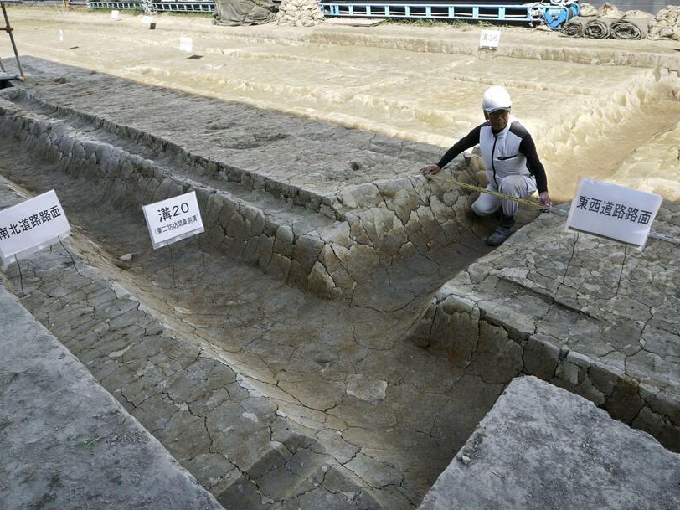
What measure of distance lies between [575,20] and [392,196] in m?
8.11

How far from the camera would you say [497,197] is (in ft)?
15.1

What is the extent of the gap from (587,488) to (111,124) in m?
6.86

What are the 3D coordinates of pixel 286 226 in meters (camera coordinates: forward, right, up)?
(4.19, -0.42, 0.22)

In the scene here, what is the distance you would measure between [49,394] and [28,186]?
5.36m

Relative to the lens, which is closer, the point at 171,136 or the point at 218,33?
the point at 171,136

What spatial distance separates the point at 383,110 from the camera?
708 centimetres

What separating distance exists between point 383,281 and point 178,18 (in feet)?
57.0

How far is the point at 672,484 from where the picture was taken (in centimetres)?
160

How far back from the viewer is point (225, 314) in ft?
13.2

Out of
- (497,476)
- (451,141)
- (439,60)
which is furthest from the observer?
(439,60)

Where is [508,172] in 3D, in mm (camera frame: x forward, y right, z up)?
(4402, 1416, 688)

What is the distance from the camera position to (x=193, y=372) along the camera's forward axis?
115 inches

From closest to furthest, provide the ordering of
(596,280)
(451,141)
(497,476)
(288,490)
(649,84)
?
(497,476) → (288,490) → (596,280) → (451,141) → (649,84)

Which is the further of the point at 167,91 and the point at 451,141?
the point at 167,91

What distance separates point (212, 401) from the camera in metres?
2.73

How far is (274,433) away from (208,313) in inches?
67.8

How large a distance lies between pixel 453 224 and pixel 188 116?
4.01 meters

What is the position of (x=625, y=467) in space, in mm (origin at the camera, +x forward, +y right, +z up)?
(1655, 907, -676)

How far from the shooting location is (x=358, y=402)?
3131 millimetres

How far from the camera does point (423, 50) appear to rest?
10.9 meters

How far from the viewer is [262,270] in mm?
4383

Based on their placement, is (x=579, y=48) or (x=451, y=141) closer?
(x=451, y=141)
